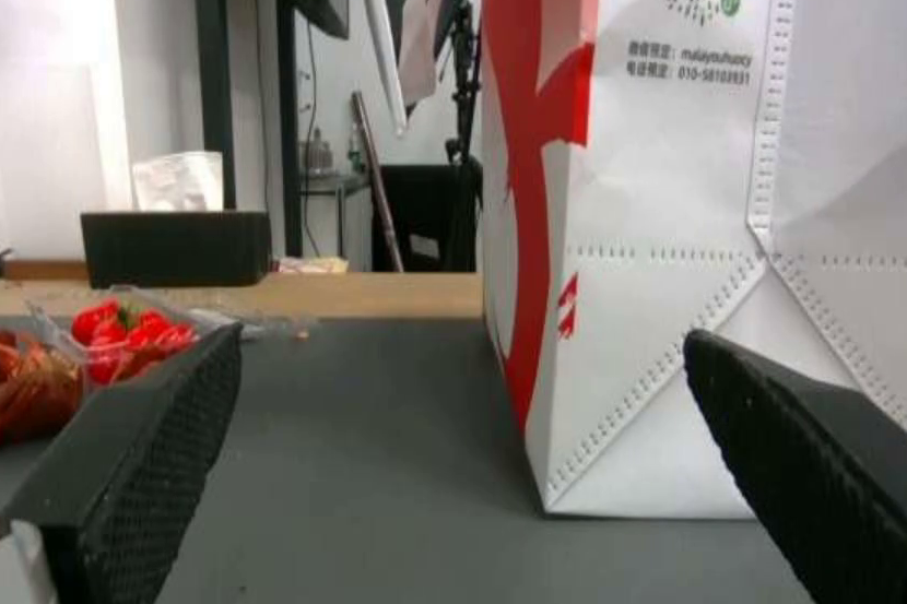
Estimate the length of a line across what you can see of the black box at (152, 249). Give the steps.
Physical span ≈ 25.1 cm
Edge pixels: (86, 250), (270, 248)
Apparent span = sqrt((270 - 86)^2 + (250 - 248)^2) = 184 px
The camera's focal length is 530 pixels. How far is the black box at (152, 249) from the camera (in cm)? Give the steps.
Distance = focal length * physical span / apparent span = 530 * 25.1 / 184 = 72.3 cm
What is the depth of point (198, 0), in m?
0.911
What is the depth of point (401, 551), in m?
0.237
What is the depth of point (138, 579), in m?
0.081
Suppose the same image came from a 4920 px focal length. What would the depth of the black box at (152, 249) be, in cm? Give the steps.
Distance = focal length * physical span / apparent span = 4920 * 25.1 / 184 = 671.2 cm
